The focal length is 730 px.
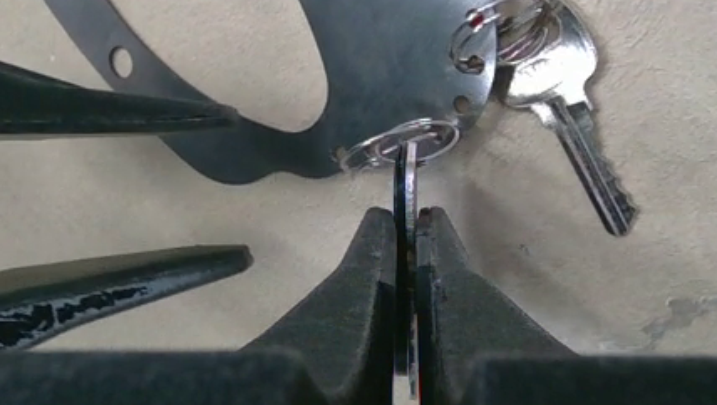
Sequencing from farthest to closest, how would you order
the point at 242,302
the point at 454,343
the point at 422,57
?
the point at 242,302, the point at 422,57, the point at 454,343

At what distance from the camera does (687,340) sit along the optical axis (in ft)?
0.500

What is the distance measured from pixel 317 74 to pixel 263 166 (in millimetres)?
30

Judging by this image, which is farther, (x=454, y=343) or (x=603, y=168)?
(x=603, y=168)

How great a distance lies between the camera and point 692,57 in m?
0.138

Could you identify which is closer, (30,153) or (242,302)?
(242,302)

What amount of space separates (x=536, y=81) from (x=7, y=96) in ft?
0.337

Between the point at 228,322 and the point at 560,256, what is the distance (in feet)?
0.326

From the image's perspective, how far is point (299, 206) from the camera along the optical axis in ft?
0.630

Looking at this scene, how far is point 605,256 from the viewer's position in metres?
0.156

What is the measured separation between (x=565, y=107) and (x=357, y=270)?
70 mm

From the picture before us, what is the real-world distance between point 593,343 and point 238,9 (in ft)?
0.390

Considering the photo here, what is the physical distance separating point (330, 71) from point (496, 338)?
10.8 centimetres

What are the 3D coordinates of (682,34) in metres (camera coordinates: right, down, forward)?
(0.064, -0.033, 0.138)

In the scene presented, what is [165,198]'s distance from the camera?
0.702 feet

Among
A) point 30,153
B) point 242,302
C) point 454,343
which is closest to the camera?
point 454,343

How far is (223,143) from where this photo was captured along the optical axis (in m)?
0.198

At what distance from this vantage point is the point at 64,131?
0.455 ft

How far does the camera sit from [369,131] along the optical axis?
0.175 m

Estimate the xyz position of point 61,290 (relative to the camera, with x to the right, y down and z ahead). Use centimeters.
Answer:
(-5.3, 1.5, 13.6)

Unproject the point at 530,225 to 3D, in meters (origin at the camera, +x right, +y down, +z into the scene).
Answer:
(0.039, 0.005, 0.163)

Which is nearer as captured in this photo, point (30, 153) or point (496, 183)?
point (496, 183)

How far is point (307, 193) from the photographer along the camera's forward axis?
190 millimetres
